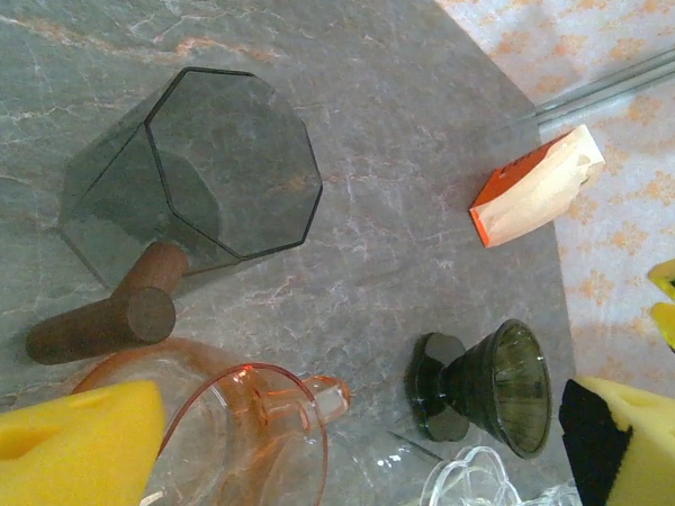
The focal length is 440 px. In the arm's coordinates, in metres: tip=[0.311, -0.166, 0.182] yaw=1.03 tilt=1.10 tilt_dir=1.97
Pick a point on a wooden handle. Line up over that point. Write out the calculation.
Wooden handle: at (133, 319)
Going straight down, the gripper lands at: (80, 401)
Offset right in the image ≈ -0.019 m (measured in the arm's xy plane; from this camera angle, the point appears right of the landing spot)
Offset up in the image ≈ 0.024 m
Image right, in the arm's axes = (cos(yaw), sin(yaw)) = (cos(1.03), sin(1.03)) = (0.515, 0.857)
Image up, in the arm's axes = (-sin(yaw), cos(yaw)) = (-0.857, 0.515)
Move = offset right × image right + offset up × image up = -0.019 × (0.515, 0.857) + 0.024 × (-0.857, 0.515) = (-0.030, -0.004) m
Target = tip + move = (0.311, -0.166) + (-0.030, -0.004) = (0.281, -0.170) m
Distance to move = √((-0.030)² + (-0.004)²) = 0.030 m
Lined up before moving (within 0.02 m)? 0.030 ≥ 0.02, so no
